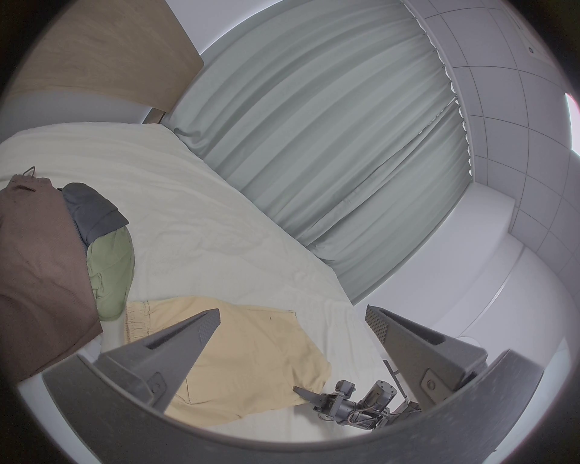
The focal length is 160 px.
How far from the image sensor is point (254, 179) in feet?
3.554

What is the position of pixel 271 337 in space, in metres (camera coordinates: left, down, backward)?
(0.045, 0.262, -0.346)

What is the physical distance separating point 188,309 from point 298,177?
107.9cm

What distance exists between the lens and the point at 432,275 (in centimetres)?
150.7

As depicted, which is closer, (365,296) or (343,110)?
(343,110)

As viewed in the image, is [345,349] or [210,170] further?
[210,170]

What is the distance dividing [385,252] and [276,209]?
1368 mm

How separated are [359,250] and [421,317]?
1.214m

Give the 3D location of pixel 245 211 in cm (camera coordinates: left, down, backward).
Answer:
(25.9, -12.4, -88.5)

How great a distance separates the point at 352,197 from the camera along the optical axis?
124.6 centimetres

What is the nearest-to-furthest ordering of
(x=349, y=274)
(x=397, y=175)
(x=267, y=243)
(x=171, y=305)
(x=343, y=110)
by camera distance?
(x=171, y=305) → (x=267, y=243) → (x=343, y=110) → (x=397, y=175) → (x=349, y=274)

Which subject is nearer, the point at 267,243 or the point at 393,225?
the point at 267,243

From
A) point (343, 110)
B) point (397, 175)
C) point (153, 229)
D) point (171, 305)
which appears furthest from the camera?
point (397, 175)

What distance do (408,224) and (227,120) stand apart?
6.518 feet

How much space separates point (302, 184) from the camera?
114.7cm

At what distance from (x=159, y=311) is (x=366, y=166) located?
1.448 m

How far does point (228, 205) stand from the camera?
0.748 meters

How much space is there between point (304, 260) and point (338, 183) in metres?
0.669

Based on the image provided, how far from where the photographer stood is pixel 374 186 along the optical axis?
119.8 cm

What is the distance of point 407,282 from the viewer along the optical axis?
1681 mm

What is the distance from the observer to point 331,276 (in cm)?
138.7

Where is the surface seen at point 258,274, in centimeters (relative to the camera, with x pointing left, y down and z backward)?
(10.9, 14.6, -53.2)

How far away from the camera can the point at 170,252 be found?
30.0cm
